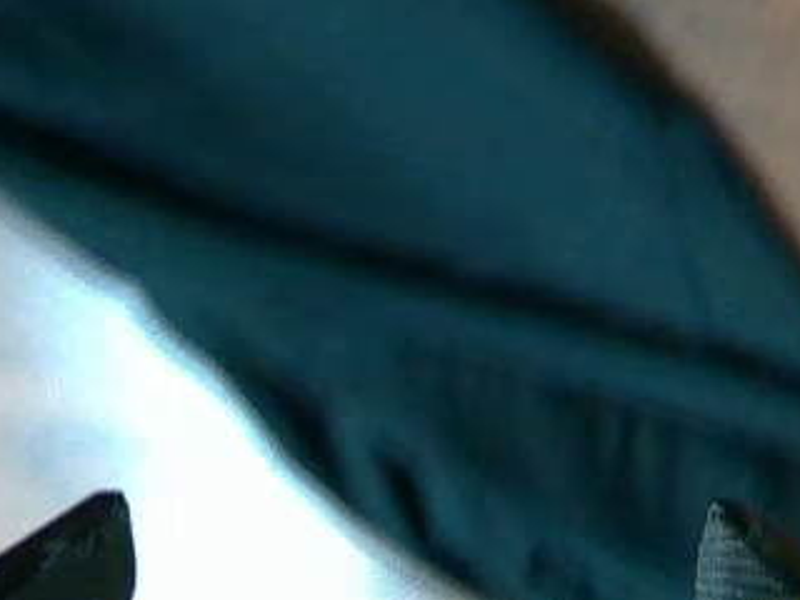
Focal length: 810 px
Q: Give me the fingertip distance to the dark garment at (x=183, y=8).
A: about 0.129 meters
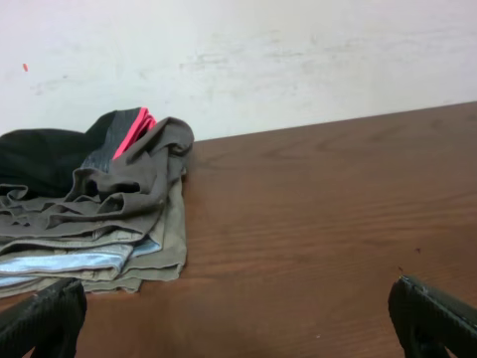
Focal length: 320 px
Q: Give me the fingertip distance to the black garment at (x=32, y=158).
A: about 0.400 meters
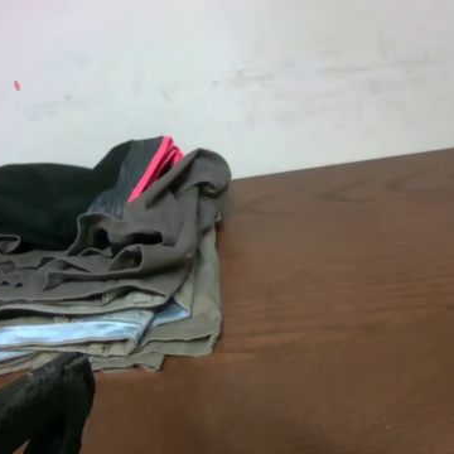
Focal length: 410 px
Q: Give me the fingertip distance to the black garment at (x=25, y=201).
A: about 0.400 meters
